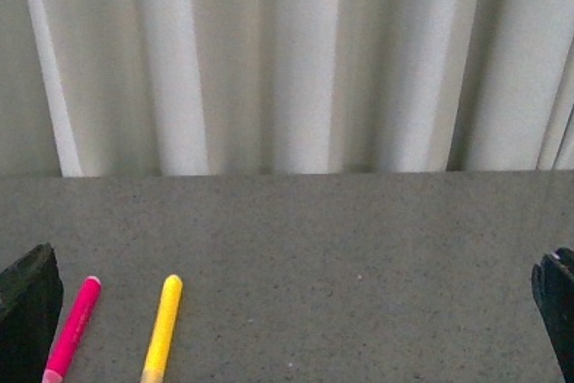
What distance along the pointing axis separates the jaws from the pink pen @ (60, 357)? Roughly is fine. About 0.21 meters, forward only.
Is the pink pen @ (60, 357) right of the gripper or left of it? Hmm, left.
